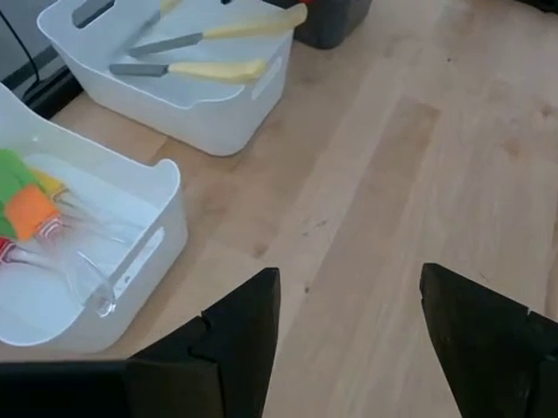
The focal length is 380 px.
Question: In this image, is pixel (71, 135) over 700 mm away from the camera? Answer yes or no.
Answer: no

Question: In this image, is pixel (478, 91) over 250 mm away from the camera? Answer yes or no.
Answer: yes

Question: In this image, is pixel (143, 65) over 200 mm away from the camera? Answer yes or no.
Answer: yes

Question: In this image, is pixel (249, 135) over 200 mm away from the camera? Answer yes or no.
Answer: yes

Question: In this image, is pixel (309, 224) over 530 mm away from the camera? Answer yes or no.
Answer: no

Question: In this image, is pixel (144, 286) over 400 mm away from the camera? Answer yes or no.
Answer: no

